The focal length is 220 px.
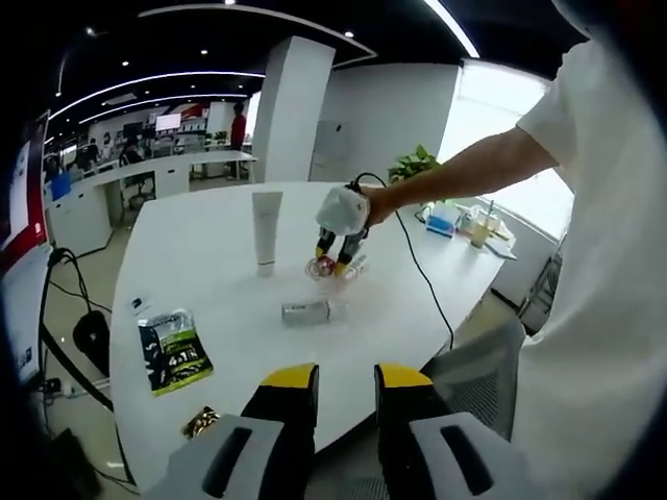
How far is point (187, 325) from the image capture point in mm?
299

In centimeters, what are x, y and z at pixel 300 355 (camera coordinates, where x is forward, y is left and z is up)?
(31.8, 6.7, -14.3)

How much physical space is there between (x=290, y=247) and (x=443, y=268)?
0.477 meters

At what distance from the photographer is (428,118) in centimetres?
213.5

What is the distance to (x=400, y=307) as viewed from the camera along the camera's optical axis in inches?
18.25

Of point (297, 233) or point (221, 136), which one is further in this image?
point (221, 136)

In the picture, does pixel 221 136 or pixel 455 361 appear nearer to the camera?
pixel 455 361

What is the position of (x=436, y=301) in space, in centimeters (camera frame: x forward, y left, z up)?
(50.4, -22.8, -9.3)

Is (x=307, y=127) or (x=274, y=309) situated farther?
(x=307, y=127)

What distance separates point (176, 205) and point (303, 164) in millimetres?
2424

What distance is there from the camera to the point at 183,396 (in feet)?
0.654

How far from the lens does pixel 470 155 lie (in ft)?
0.917

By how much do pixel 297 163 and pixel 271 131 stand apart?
24.29 inches

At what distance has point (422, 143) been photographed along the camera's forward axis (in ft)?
7.589

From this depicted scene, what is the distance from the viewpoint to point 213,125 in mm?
4563

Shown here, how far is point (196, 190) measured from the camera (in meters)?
3.048

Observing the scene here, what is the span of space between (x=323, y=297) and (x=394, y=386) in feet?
1.201

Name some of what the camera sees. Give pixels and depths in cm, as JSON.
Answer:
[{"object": "white tube", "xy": [265, 226], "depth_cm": 41.5}, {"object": "green sachet", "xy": [174, 348], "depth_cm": 25.4}]
